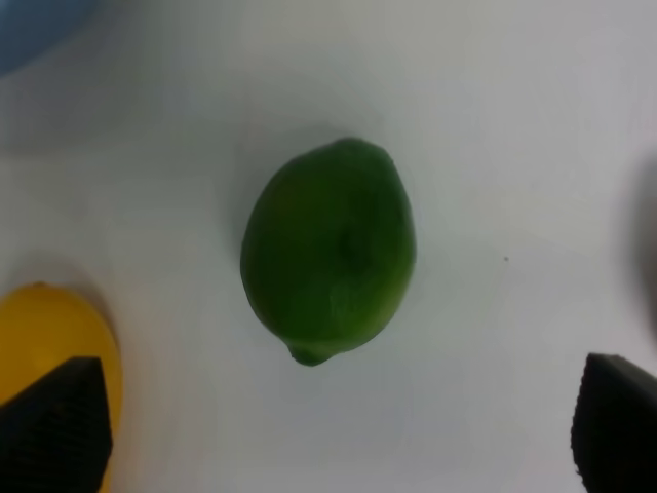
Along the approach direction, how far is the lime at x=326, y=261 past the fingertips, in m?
0.088 m forward.

